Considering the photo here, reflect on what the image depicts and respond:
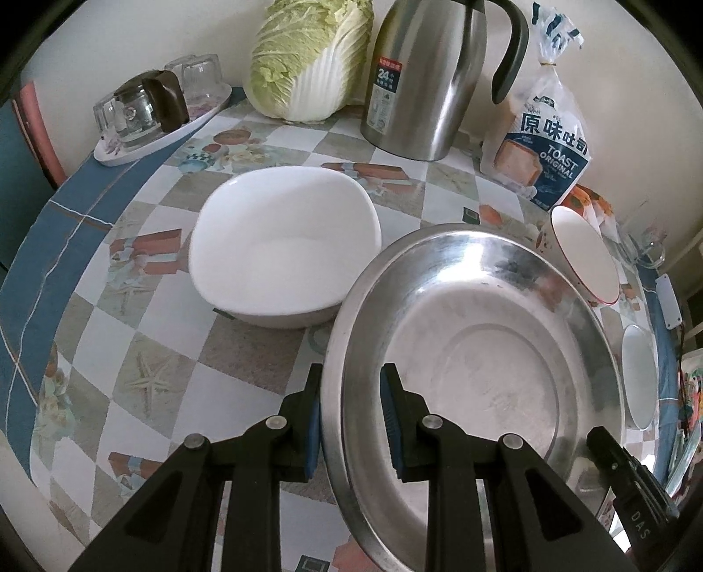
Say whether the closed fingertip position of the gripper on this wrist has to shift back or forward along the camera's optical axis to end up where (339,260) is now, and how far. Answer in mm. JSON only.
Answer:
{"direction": "forward", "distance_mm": 70}

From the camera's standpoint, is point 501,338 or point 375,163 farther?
point 375,163

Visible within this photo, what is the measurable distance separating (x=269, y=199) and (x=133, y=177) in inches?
9.66

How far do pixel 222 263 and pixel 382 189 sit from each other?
0.173 metres

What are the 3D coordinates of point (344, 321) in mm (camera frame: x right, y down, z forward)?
(-3, 8, 115)

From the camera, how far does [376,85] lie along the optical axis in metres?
0.233

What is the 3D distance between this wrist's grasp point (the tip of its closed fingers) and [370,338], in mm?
21

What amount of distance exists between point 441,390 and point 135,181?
388mm

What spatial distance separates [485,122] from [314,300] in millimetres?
411

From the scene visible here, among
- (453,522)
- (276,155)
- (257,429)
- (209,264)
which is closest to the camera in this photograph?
(453,522)

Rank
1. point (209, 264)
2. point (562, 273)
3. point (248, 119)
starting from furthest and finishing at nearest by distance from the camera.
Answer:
point (248, 119) > point (562, 273) > point (209, 264)

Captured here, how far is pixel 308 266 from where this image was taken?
0.205 m

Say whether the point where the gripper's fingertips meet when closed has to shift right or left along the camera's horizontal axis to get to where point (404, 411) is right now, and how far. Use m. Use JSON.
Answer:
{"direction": "right", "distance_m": 0.019}

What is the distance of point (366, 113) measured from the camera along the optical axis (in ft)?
0.907

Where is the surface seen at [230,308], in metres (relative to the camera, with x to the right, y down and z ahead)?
(-0.057, 0.003, 0.120)

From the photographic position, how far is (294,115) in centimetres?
27.3

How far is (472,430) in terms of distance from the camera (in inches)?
5.23

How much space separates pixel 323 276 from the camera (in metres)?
0.202

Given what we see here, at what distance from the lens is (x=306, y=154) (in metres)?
0.270

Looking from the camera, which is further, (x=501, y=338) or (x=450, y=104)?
(x=450, y=104)

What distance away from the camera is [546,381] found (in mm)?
151

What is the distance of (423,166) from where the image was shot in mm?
287

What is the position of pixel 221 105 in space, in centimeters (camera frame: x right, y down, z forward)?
(-20.3, -30.9, 30.5)

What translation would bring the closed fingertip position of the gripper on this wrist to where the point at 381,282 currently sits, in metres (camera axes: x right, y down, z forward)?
(0.015, -0.045, 0.001)

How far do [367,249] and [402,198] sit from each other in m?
0.130

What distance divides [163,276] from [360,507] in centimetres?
21.7
